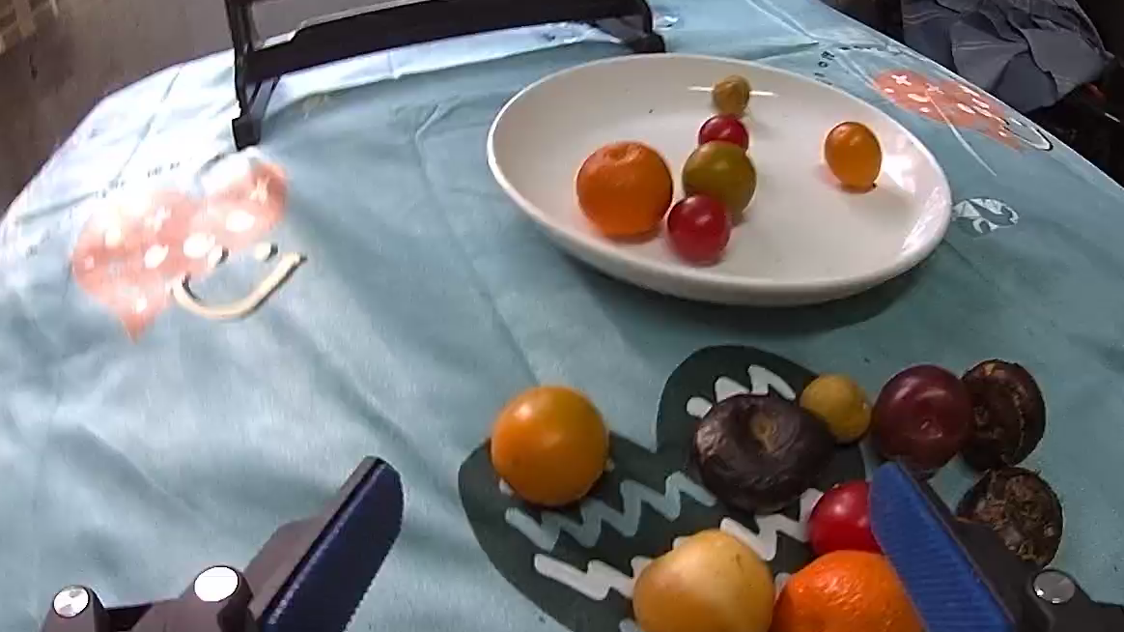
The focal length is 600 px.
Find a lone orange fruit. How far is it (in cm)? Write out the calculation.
Location: (547, 445)
Edges: (521, 393), (578, 500)
Span in the image = √((578 - 521)² + (500 - 393)²) = 121 px
True span ≈ 3.9 cm
Distance from the camera = focal length × true span / span in the image = 600 × 3.9 / 121 = 19.3 cm
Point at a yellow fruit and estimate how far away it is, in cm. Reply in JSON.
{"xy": [702, 609], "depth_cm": 13.6}
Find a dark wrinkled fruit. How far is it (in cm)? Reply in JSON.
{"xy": [765, 454], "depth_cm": 18.5}
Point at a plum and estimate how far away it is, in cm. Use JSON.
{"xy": [922, 420], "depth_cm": 18.6}
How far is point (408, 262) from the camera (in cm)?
27.4
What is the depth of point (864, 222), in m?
0.313
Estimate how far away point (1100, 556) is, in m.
0.163
